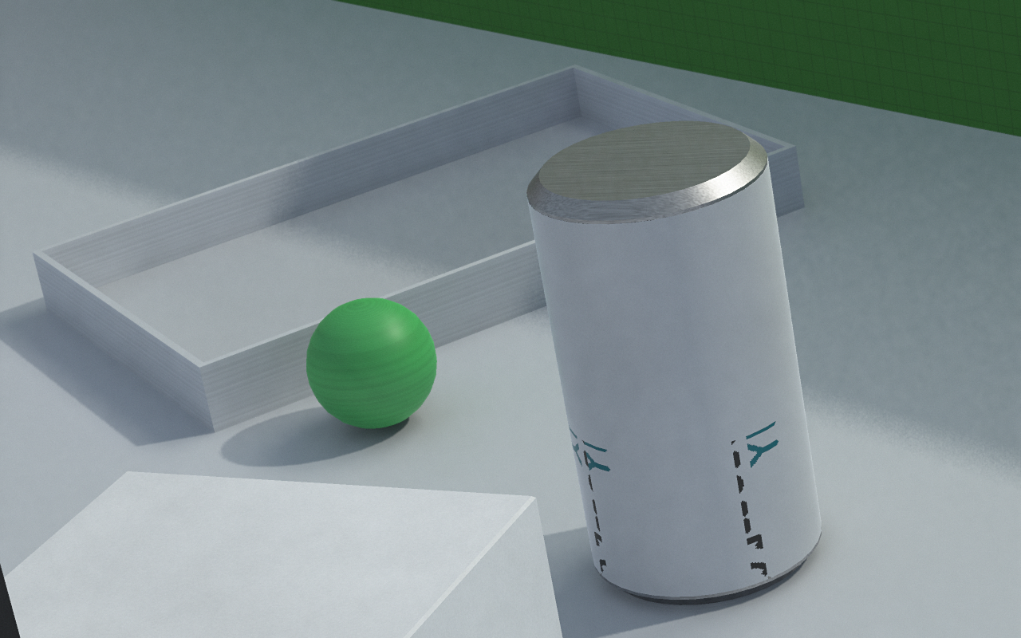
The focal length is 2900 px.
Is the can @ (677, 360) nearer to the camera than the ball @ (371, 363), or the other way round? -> The can
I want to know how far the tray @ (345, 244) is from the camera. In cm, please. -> 110.6 centimeters
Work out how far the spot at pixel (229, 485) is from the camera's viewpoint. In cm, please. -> 75.3 centimeters
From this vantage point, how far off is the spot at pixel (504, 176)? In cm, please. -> 114.5 centimeters
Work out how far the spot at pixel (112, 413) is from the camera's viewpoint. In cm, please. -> 100.2 centimeters
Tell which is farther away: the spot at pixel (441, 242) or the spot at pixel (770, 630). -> The spot at pixel (441, 242)
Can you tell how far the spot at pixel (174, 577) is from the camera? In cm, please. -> 71.0 centimeters
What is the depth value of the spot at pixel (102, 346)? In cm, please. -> 105.5 centimeters
